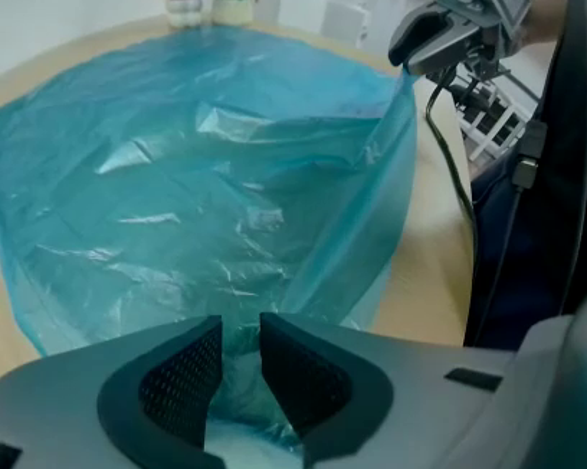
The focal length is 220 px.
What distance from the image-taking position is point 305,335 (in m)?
0.083

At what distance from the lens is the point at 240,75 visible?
0.251 m

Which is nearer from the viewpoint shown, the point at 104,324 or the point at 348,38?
the point at 104,324

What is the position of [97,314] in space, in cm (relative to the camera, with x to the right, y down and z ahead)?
(-10.6, 5.0, 8.9)

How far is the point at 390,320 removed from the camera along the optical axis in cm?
13.8

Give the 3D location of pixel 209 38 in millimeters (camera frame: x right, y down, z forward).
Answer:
(-161, -425, 333)

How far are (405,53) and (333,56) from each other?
0.800 ft

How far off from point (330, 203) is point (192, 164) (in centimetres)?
11.3

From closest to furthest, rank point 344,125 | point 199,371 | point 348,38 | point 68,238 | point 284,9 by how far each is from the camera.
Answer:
point 199,371 → point 68,238 → point 344,125 → point 284,9 → point 348,38

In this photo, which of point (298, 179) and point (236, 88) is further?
point (236, 88)

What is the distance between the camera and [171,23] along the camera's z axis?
13.37 inches

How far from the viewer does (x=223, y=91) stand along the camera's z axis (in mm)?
219

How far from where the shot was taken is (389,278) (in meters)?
0.156

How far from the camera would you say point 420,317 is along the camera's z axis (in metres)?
0.145

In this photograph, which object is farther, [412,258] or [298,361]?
[412,258]

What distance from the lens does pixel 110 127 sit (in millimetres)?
148

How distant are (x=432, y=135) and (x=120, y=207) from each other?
38.8cm

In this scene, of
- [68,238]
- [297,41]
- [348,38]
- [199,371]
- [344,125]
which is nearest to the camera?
[199,371]

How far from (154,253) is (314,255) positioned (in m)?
0.101

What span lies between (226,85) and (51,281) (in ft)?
0.906

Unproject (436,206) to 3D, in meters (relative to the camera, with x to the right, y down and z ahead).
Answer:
(0.144, -0.024, 0.208)

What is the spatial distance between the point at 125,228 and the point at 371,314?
0.574 feet

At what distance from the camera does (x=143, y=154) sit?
0.481 ft
